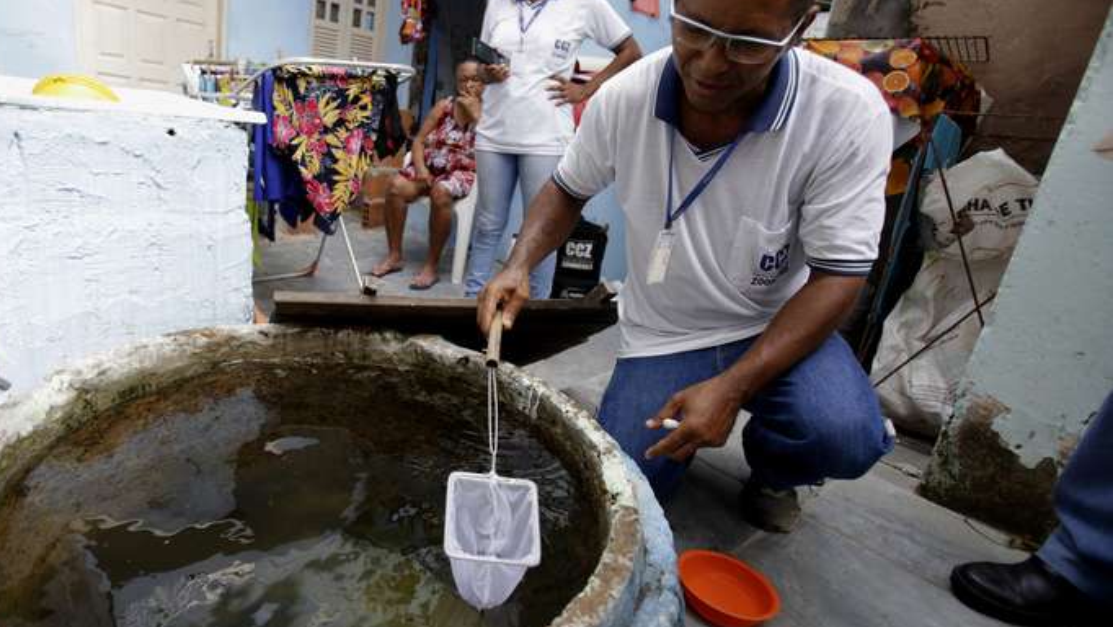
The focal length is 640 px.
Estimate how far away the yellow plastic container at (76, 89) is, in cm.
191.5
